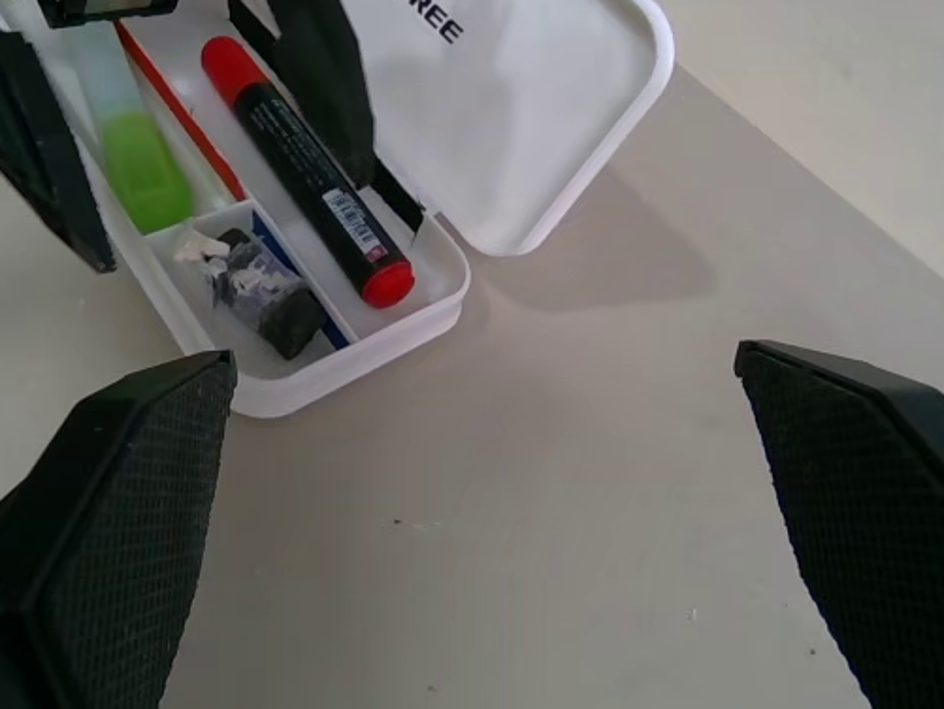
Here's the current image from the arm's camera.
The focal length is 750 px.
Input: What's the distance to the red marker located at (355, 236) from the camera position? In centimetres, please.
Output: about 22.8 centimetres
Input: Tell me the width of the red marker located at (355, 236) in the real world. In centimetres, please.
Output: about 1.7 centimetres
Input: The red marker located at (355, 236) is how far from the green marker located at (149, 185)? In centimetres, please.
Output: about 6.3 centimetres
